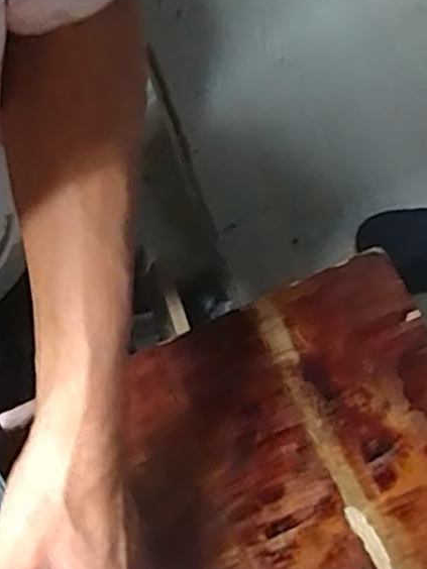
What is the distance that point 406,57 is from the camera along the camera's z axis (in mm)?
815

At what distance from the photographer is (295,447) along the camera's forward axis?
0.566m

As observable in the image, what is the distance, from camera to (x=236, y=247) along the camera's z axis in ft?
2.418

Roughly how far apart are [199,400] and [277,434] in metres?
0.063

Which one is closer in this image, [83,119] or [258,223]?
[83,119]

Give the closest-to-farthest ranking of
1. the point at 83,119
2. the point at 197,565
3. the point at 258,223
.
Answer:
the point at 83,119
the point at 197,565
the point at 258,223

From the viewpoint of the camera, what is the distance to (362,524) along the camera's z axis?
1.847ft

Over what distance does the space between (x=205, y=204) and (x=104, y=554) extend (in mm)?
434

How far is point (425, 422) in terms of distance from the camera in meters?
0.581

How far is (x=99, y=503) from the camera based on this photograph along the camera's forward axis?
1.200ft

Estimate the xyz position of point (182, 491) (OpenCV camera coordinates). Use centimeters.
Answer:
(-2.5, 15.0, 54.7)

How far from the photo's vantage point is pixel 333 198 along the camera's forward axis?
0.774 metres

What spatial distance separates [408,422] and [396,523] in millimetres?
72

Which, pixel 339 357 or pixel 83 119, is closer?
pixel 83 119

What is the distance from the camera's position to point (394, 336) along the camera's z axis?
592 millimetres

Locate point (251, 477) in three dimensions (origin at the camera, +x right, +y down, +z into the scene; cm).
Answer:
(2.6, 14.0, 55.8)

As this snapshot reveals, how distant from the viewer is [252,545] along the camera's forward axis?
1.798 feet

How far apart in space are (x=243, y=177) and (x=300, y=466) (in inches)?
12.30

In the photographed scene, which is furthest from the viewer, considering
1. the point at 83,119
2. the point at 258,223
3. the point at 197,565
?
the point at 258,223

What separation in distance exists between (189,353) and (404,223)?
32.4 cm

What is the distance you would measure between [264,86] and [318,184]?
0.121m

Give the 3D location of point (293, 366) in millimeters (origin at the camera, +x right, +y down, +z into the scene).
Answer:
(59, 62, 581)

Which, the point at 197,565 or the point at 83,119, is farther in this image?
the point at 197,565
